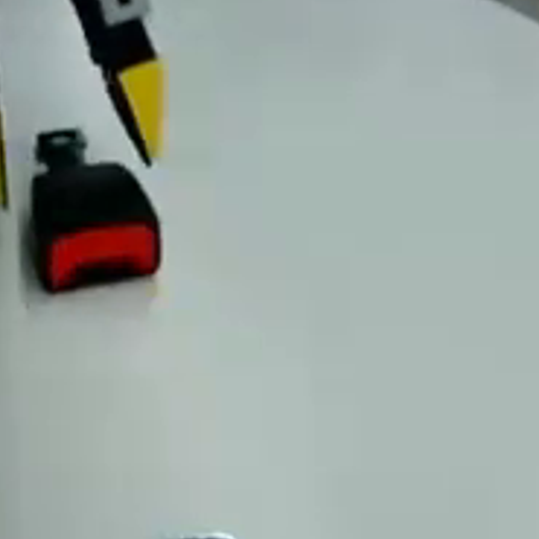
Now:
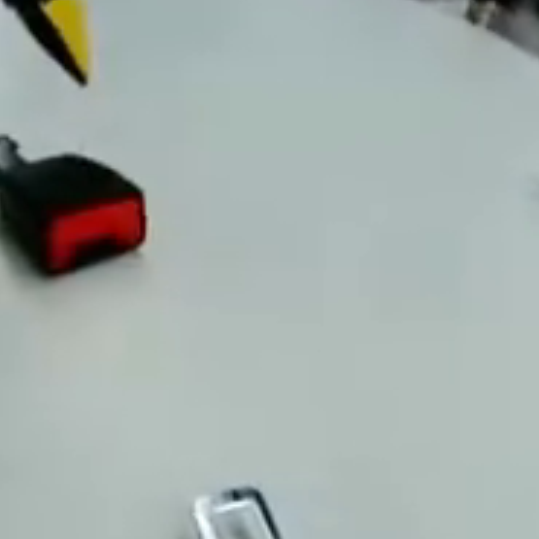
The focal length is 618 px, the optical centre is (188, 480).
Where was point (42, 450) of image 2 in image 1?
[10, 484]
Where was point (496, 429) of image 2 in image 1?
[518, 524]
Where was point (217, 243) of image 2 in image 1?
[252, 274]
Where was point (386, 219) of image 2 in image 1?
[449, 264]
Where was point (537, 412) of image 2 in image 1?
out of view
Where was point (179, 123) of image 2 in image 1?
[249, 137]
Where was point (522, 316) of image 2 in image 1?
out of view
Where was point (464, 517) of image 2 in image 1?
out of view
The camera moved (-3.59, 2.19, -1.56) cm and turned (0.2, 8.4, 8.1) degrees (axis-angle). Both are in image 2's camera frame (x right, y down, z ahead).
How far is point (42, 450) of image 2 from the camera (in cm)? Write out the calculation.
In image 1: (10, 484)
Lens distortion: small
Without the rotation = (10, 484) rotated by (-0.2, -8.4, -8.1) degrees = (-90, 520)
Parallax in x = -90 − 42 = -132 px
Pixels from centre = -90 − 188 = -278 px
Depth = (focal length × move right − pixels from centre × move ahead) / parallax = (618 × (-3.59) − (-278) × (-1.56)) / (-132) = (-2218.62 − 433.68) / (-132) = -2652.3 / (-132) = 20.1 cm
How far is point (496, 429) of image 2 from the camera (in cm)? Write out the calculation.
In image 1: (518, 524)
Lens distortion: too large to triangulate
Depth ≈ 22.4 cm
